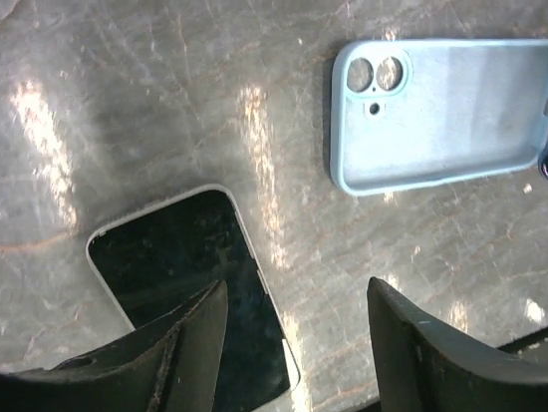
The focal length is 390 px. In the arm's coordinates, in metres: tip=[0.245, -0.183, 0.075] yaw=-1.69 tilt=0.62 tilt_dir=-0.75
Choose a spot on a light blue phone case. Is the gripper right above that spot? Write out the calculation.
Light blue phone case: pixel (467, 114)
Going straight down, the gripper lands at: (253, 237)
Gap right in the image ≈ 0.136 m
Gap up in the image ≈ 0.056 m
Image right, in the arm's axes = (cos(yaw), sin(yaw)) = (cos(-1.69), sin(-1.69)) = (-0.119, -0.993)
Image up, in the arm's axes = (-sin(yaw), cos(yaw)) = (0.993, -0.119)
Move = gap right × image right + gap up × image up = 0.136 × (-0.119, -0.993) + 0.056 × (0.993, -0.119) = (0.039, -0.142) m
Goal = tip + move = (0.245, -0.183) + (0.039, -0.142) = (0.284, -0.325) m
Distance to move = √(0.039² + (-0.142)²) = 0.147 m
Lined up (within 0.02 m)? 0.147 ≥ 0.02, so no
